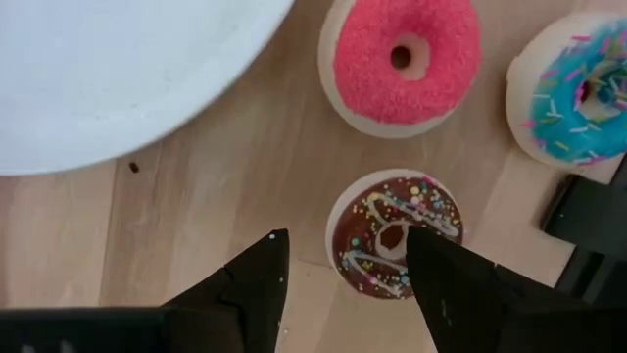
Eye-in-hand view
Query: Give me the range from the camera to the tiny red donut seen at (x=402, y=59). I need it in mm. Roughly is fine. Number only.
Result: 99
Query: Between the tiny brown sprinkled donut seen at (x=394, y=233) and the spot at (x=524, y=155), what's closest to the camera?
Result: tiny brown sprinkled donut seen at (x=394, y=233)
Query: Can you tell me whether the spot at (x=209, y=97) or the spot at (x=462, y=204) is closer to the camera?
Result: spot at (x=209, y=97)
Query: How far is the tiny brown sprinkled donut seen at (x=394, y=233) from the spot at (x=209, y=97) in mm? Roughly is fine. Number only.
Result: 76
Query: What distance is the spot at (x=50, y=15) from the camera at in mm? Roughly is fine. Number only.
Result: 98
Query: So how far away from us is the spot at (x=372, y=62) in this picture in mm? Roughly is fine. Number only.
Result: 91
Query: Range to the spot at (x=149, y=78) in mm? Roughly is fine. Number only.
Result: 105
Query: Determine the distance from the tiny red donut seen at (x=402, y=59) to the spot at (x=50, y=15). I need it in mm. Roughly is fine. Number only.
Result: 111
